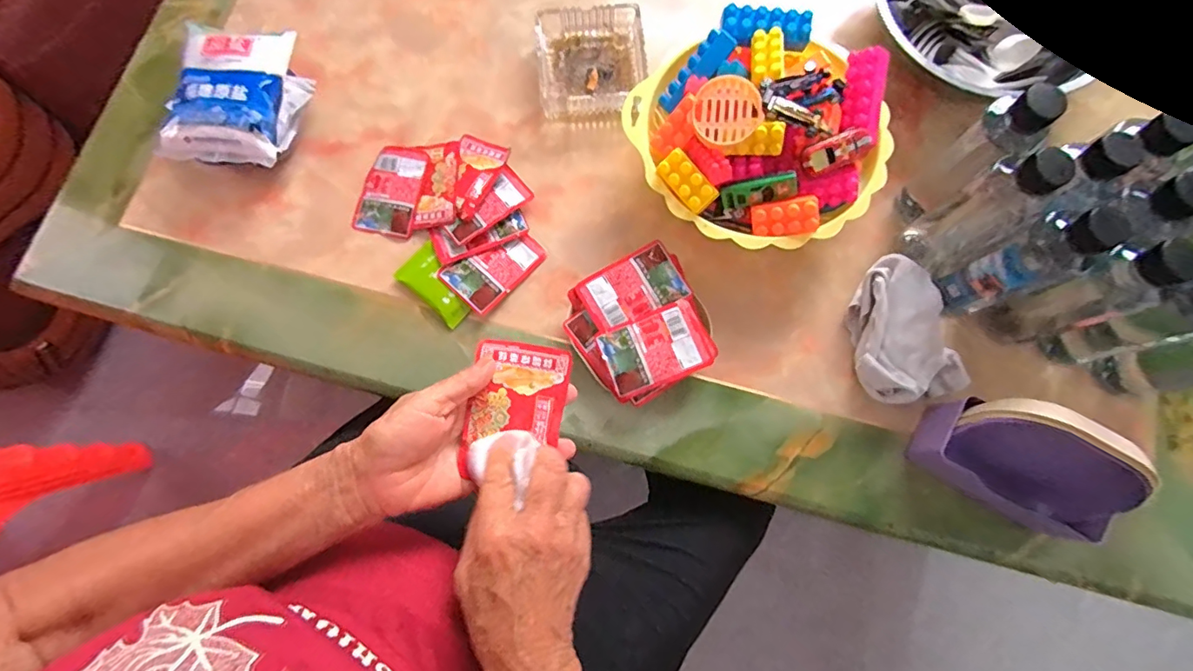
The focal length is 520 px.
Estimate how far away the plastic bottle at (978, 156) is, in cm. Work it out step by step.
Edges: (896, 204), (1066, 94)
True size ≈ 18.9 cm
Size in pixels = √((1066 − 896)² + (204 − 94)²) = 202 px
Distance = focal length × true size / size in pixels = 520 × 18.9 / 202 = 48.7 cm
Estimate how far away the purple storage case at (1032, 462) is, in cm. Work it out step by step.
Edges: (929, 407), (1130, 511)
True size ≈ 18.9 cm
Size in pixels = √((1130 − 929)² + (511 − 407)²) = 226 px
Distance = focal length × true size / size in pixels = 520 × 18.9 / 226 = 43.5 cm
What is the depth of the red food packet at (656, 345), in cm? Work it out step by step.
Edges: (605, 376), (707, 331)
True size ≈ 10.8 cm
Size in pixels = √((707 − 605)² + (376 − 331)²) = 111 px
Distance = focal length × true size / size in pixels = 520 × 10.8 / 111 = 50.6 cm
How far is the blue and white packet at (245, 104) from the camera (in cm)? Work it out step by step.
Edges: (171, 96), (313, 95)
True size ≈ 15.4 cm
Size in pixels = √((313 − 171)² + (96 − 95)²) = 142 px
Distance = focal length × true size / size in pixels = 520 × 15.4 / 142 = 56.4 cm
